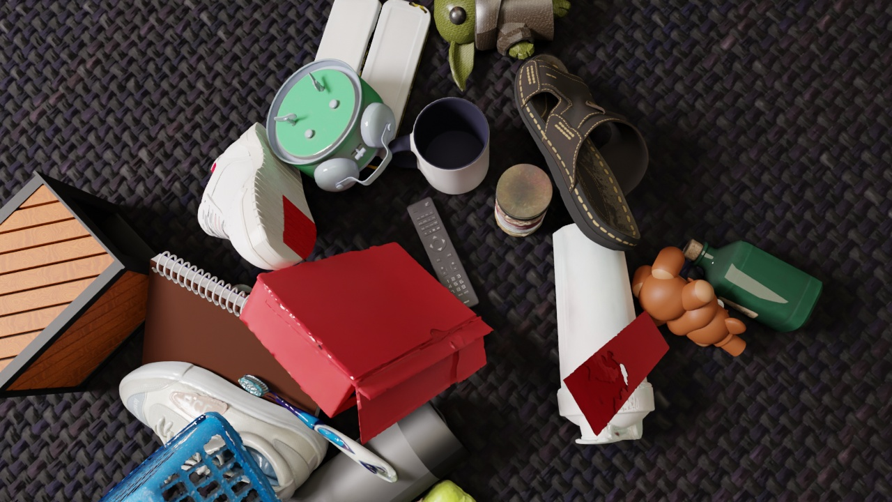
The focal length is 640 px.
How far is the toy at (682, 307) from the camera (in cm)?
66.6
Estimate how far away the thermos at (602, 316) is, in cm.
66.3
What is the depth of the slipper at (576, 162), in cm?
65.6
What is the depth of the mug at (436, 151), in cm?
70.0
